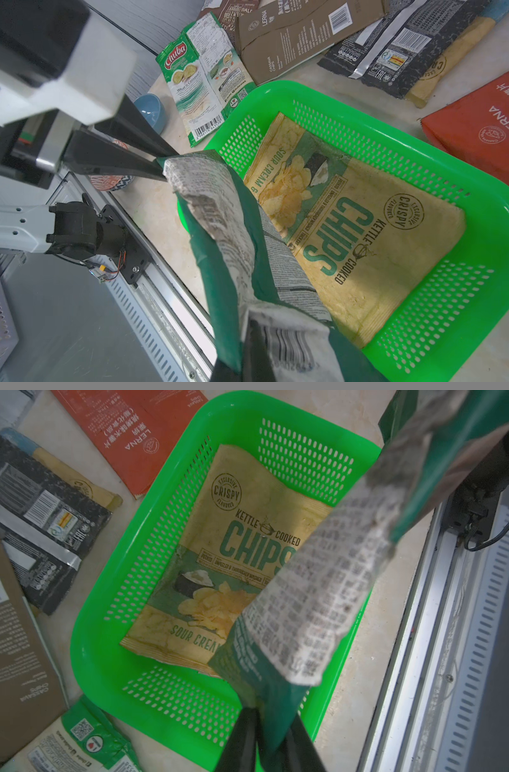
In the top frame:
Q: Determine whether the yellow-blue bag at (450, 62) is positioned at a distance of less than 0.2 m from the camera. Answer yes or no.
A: No.
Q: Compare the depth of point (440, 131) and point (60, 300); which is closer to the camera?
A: Point (440, 131) is closest.
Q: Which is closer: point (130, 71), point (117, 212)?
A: It's point (130, 71).
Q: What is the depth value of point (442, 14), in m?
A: Depth: 0.340 m.
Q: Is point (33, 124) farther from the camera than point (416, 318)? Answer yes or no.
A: No.
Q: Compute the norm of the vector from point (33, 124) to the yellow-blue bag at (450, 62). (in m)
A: Looks like 0.479 m.
